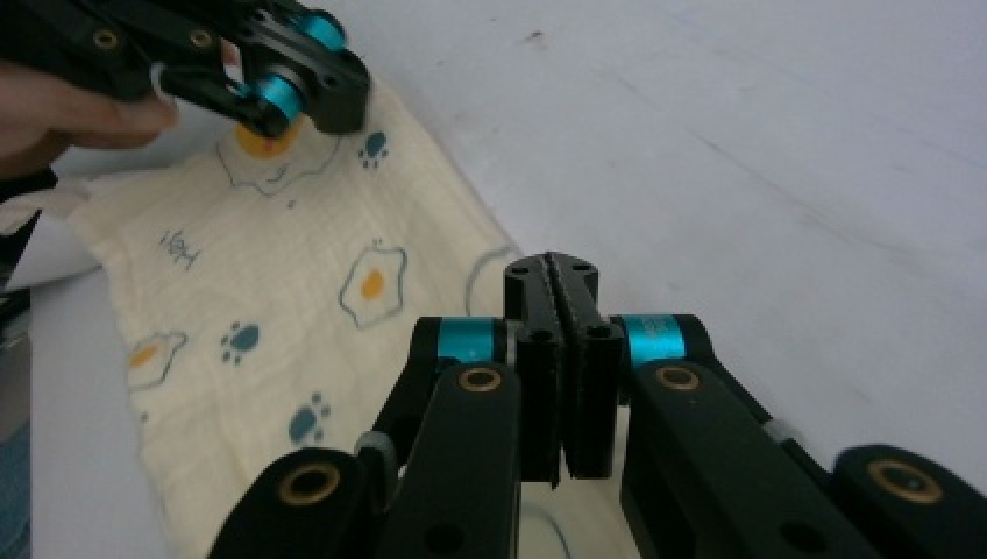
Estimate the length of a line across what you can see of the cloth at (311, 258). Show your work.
Physical size ≈ 14.6 cm
Edge pixels: (131, 388), (445, 162)
Size in pixels = √((445 - 131)² + (388 - 162)²) = 387 px
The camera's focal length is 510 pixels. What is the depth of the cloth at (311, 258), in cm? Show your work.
Depth = focal length × physical size / size in pixels = 510 × 14.6 / 387 = 19.2 cm
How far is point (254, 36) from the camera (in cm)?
14.9
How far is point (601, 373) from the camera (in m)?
0.076
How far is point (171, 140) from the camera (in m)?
0.264
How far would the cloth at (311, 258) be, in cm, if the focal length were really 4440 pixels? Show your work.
Depth = focal length × physical size / size in pixels = 4440 × 14.6 / 387 = 167.5 cm
